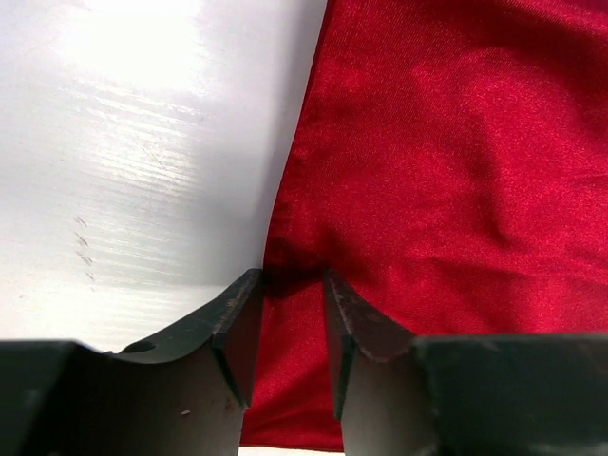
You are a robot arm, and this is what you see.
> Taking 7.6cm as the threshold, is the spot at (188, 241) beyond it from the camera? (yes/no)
Yes
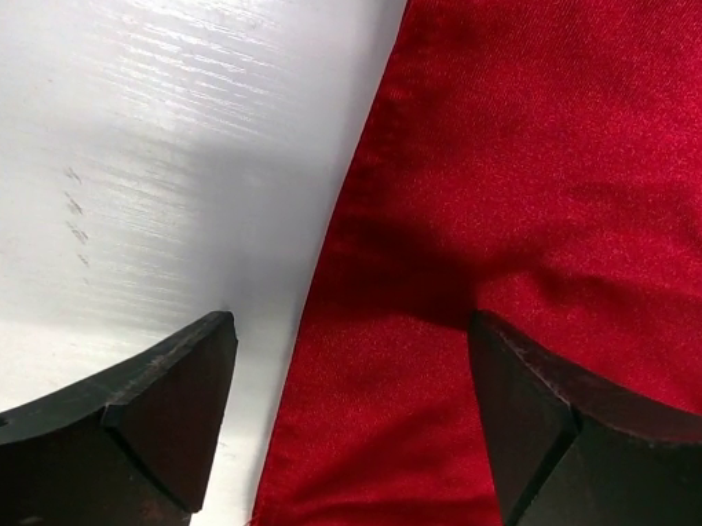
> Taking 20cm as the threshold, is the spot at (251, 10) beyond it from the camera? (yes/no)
No
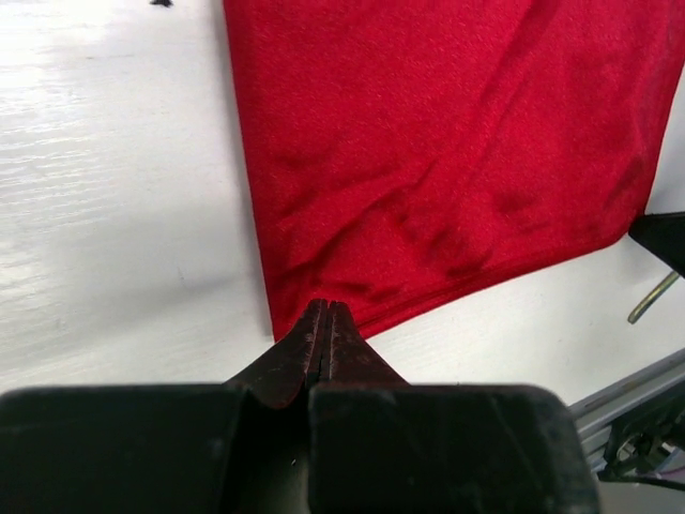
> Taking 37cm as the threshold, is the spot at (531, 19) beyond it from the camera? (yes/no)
No
